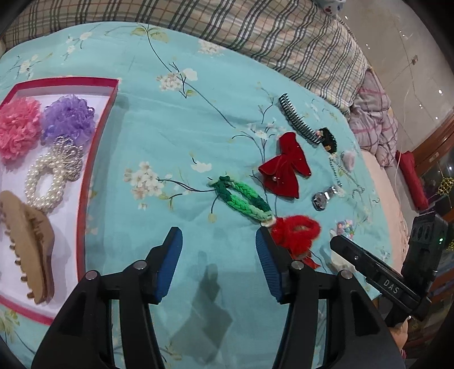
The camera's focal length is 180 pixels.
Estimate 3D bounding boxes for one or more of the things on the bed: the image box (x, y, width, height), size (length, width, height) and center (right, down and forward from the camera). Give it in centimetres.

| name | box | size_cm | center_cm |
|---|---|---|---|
| green braided bracelet | [210, 176, 63, 46] | [7.9, 3.4, 2.5] | [2.0, 1.8, 21.5] |

